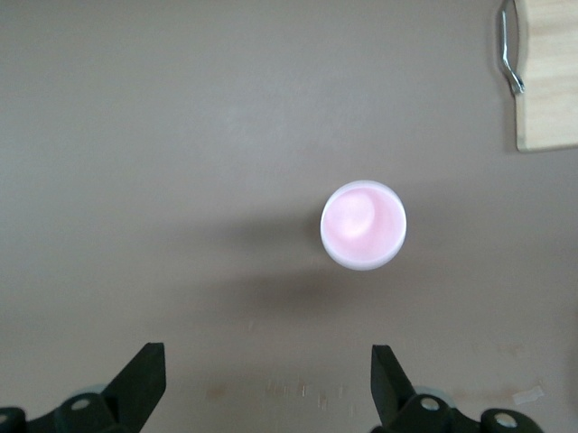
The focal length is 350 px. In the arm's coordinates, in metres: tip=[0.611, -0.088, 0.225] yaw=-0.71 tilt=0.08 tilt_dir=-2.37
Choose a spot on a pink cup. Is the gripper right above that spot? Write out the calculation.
Pink cup: at (364, 223)
Going straight down, the gripper lands at: (284, 239)
Gap right in the picture ≈ 0.088 m
Gap up in the picture ≈ 0.019 m
Picture right, in the arm's axes = (cos(yaw), sin(yaw)) = (cos(-0.71), sin(-0.71)) = (0.758, -0.652)
Picture up, in the arm's axes = (-sin(yaw), cos(yaw)) = (0.652, 0.758)
Move = gap right * picture right + gap up * picture up = 0.088 * (0.758, -0.652) + 0.019 * (0.652, 0.758) = (0.079, -0.043) m
Target = tip + move = (0.611, -0.088) + (0.079, -0.043) = (0.690, -0.131) m
Length of the move = sqrt(0.079^2 + (-0.043)^2) = 0.090 m
Lined up (within 0.02 m)? 0.090 >= 0.02, so no
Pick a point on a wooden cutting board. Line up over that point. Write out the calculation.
Wooden cutting board: at (546, 107)
Going straight down, the gripper lands at: (284, 239)
Gap right in the picture ≈ 0.283 m
Gap up in the picture ≈ 0.138 m
Picture right, in the arm's axes = (cos(yaw), sin(yaw)) = (cos(-0.71), sin(-0.71)) = (0.758, -0.652)
Picture up, in the arm's axes = (-sin(yaw), cos(yaw)) = (0.652, 0.758)
Move = gap right * picture right + gap up * picture up = 0.283 * (0.758, -0.652) + 0.138 * (0.652, 0.758) = (0.304, -0.080) m
Target = tip + move = (0.611, -0.088) + (0.304, -0.080) = (0.915, -0.168) m
Length of the move = sqrt(0.304^2 + (-0.080)^2) = 0.314 m
Already lined up (within 0.02 m)? 0.314 >= 0.02, so no
